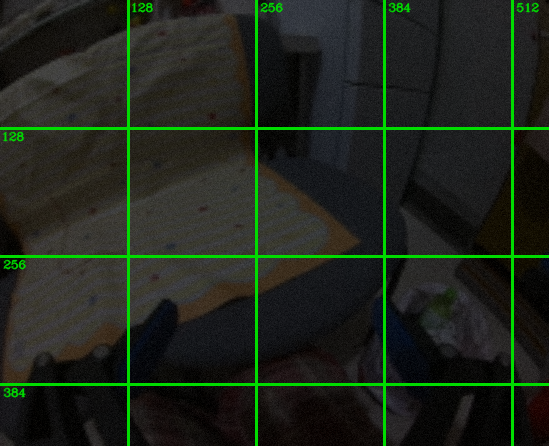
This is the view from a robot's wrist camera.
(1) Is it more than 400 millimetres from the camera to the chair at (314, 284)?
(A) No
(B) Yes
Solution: A
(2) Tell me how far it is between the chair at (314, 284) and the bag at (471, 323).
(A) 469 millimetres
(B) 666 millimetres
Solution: A
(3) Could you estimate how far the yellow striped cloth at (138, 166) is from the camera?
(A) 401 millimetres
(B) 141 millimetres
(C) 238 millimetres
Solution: A
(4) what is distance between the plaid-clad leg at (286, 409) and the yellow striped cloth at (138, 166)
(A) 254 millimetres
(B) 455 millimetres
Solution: B
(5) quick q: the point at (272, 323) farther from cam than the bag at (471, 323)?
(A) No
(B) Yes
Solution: A
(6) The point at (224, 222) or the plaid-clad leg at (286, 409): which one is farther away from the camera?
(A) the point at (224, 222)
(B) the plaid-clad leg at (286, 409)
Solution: A
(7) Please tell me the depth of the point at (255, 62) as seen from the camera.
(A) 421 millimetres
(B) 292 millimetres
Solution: A
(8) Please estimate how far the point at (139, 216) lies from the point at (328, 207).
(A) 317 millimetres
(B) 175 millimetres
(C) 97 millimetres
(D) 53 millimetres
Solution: A
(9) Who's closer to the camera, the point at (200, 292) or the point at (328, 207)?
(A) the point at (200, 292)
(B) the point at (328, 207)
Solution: A
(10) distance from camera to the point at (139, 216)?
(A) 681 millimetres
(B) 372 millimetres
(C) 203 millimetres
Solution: B
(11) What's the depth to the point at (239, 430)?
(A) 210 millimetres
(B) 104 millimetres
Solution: A
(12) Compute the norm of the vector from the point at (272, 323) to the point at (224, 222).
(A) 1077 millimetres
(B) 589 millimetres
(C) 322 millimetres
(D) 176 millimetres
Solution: D
